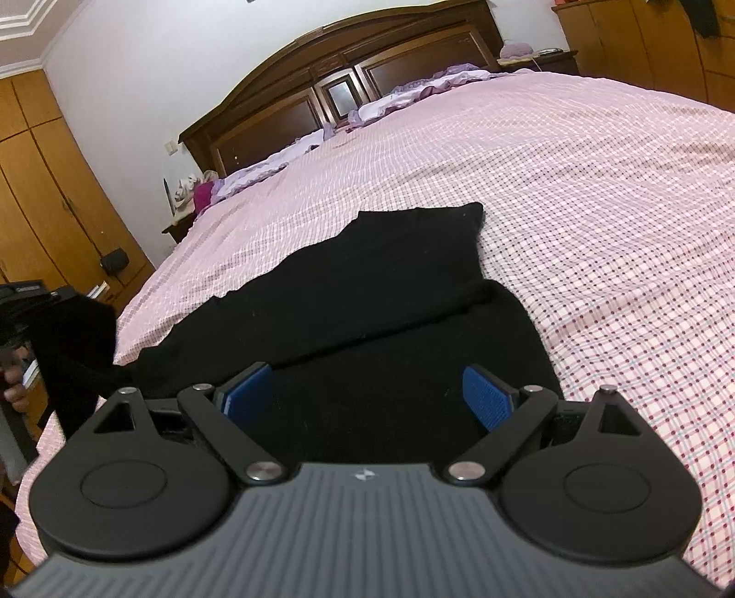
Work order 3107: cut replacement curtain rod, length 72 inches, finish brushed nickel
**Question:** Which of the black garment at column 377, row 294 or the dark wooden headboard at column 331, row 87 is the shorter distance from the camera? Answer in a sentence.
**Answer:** Between the black garment at column 377, row 294 and the dark wooden headboard at column 331, row 87, the lens is nearest to the black garment.

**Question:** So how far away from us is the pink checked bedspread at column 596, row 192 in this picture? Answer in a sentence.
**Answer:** The camera is separated from the pink checked bedspread at column 596, row 192 by 0.29 metres.

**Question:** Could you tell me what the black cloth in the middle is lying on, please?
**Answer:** The pink checked bedspread

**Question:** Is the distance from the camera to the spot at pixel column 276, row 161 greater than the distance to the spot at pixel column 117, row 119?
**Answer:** no

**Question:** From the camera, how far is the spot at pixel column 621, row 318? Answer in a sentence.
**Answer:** Along the camera's viewing axis, the spot at pixel column 621, row 318 is 0.17 metres out.

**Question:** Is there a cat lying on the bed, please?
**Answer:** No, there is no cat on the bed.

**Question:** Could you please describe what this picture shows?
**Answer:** A bedroom is seen from behind a dark gripper with blue pads, with a black cloth lying on a bed that has a checked cover and a wooden headboard.

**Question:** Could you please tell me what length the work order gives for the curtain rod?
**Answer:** 72 inches

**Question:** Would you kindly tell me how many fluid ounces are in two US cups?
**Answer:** Two US cups equal 16 US fluid ounces.

